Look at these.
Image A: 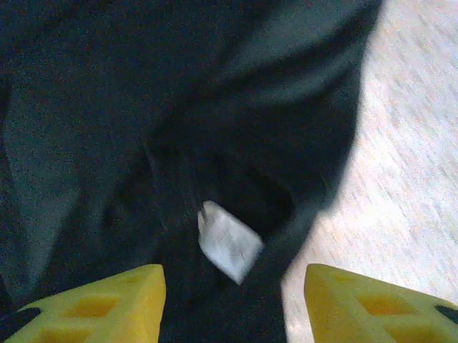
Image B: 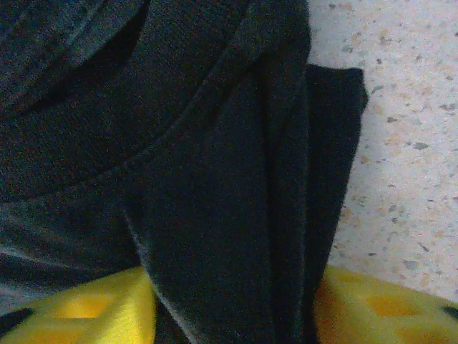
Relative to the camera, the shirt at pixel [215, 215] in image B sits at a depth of 8.6 centimetres.
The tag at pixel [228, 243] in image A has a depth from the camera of 19.6 centimetres.
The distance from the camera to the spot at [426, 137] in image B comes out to 8.4 centimetres.
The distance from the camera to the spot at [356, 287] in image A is 7.3 centimetres.
